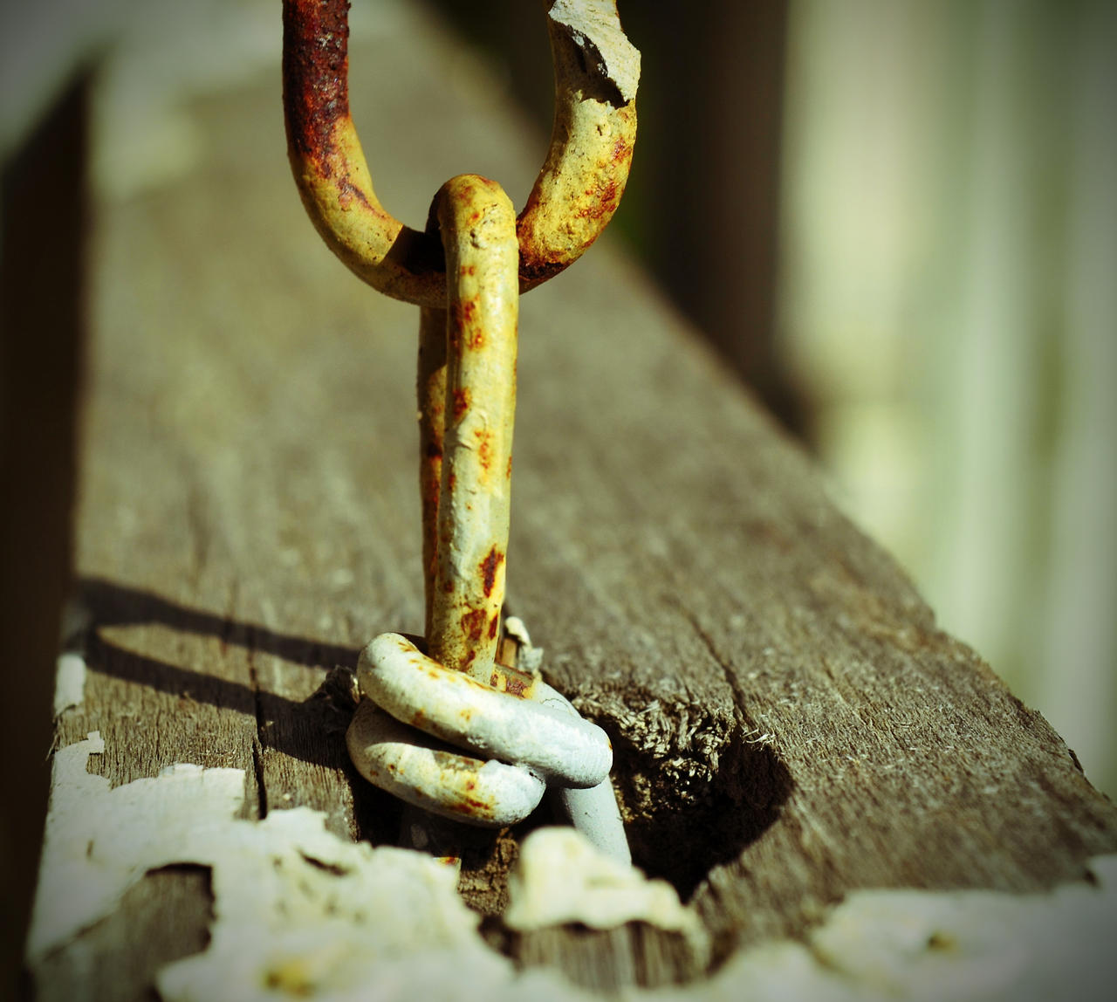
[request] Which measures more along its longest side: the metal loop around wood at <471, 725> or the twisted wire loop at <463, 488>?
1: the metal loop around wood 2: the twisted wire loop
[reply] 2: the twisted wire loop
